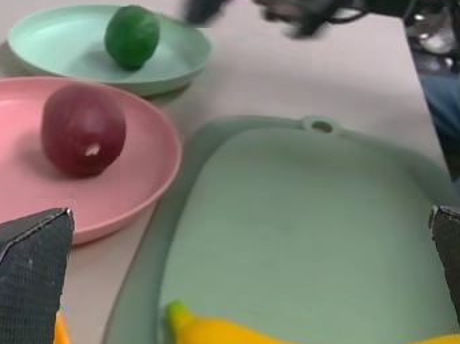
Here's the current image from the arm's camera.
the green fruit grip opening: 2.0 inches
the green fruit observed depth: 19.3 inches
